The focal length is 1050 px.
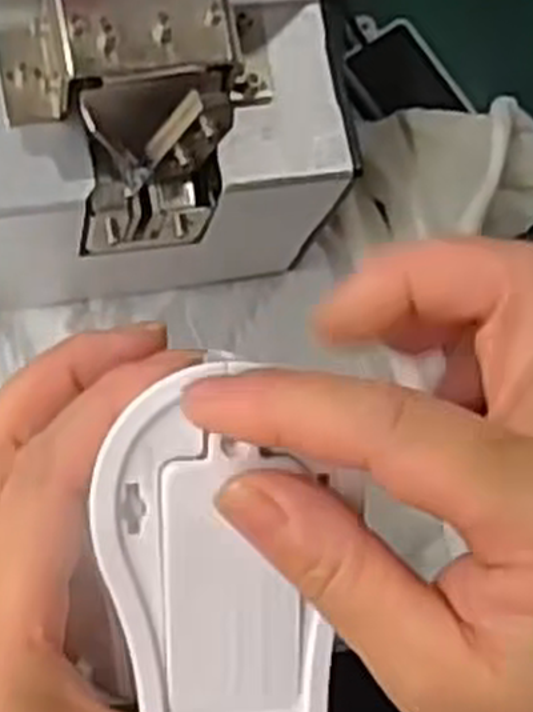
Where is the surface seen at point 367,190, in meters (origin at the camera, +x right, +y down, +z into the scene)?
(0.034, -0.056, 0.388)

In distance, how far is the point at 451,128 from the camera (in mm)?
389

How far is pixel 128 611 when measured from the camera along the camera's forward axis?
0.23m

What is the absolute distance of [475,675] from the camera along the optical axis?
0.21 meters

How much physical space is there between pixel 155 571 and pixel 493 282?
0.10 meters

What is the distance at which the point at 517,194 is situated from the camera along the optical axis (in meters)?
0.40

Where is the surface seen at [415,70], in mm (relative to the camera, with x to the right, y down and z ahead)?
(54, -102, 418)

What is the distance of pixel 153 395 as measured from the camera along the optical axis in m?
0.23

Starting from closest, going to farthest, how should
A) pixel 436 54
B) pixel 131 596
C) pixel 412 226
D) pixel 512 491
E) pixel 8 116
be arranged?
1. pixel 512 491
2. pixel 131 596
3. pixel 8 116
4. pixel 412 226
5. pixel 436 54

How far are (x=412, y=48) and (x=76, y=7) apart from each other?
17.5 cm

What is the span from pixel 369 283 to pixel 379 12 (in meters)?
0.22

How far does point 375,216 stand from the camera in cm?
38.3

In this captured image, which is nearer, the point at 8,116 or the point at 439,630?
the point at 439,630

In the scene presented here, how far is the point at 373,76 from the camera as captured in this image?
16.15 inches

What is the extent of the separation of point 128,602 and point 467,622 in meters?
0.07

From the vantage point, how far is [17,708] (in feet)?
0.74

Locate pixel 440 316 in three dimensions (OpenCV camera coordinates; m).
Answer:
(0.037, -0.007, 0.233)

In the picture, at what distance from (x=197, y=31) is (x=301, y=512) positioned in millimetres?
133

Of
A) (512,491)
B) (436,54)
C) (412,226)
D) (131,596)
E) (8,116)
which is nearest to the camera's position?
(512,491)

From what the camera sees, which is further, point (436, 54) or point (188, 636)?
point (436, 54)

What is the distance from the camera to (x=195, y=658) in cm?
23.8

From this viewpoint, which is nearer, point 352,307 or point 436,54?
point 352,307

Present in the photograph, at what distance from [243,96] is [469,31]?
0.512 ft
